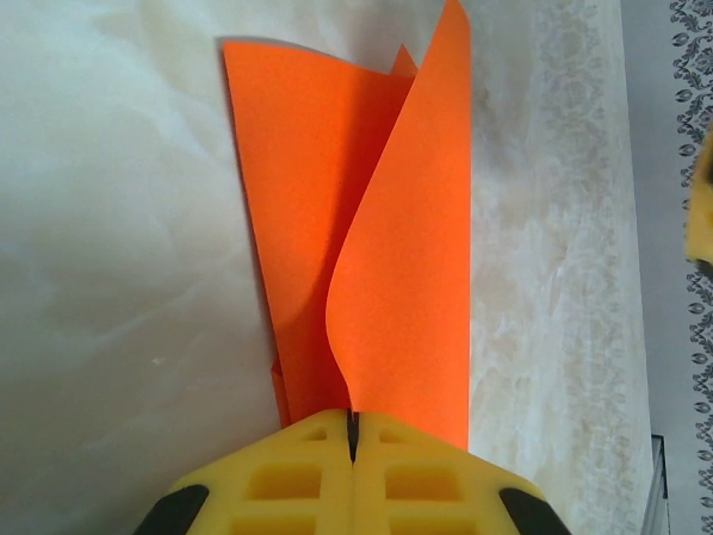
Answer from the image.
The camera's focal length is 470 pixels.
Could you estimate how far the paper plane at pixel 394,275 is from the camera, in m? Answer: About 0.104 metres from the camera.
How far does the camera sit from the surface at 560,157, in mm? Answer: Roughly 265 millimetres from the viewpoint.
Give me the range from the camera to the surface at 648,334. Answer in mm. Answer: The depth is 564 millimetres.
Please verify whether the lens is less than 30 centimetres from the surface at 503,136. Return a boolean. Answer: true
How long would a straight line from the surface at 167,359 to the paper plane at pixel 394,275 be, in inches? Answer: Looks like 2.0 inches.
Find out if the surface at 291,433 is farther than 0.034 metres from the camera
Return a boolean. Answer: true
